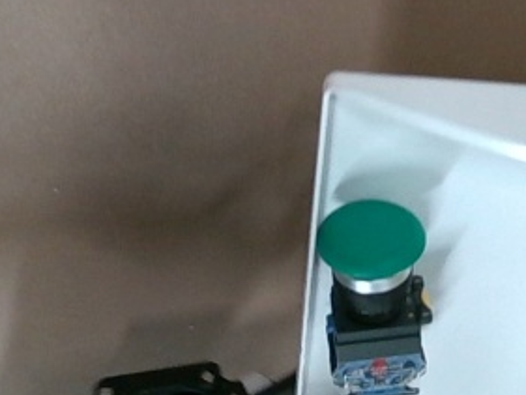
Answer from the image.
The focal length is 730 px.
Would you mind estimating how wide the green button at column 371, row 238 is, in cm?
3.8 centimeters

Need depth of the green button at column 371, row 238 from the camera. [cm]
25.3 centimeters

